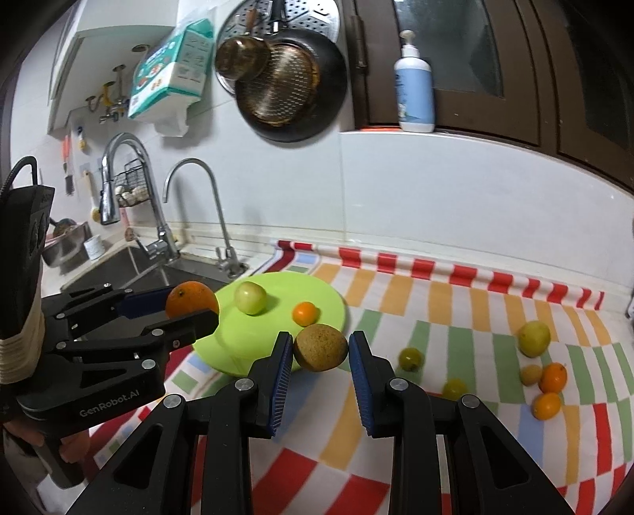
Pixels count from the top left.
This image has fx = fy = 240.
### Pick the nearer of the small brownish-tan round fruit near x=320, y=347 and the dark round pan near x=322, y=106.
The small brownish-tan round fruit.

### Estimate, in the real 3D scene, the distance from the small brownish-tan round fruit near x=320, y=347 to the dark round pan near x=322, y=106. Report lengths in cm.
36.6 centimeters.

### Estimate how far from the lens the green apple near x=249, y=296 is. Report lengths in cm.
33.5 centimeters.

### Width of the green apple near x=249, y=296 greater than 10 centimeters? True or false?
False.

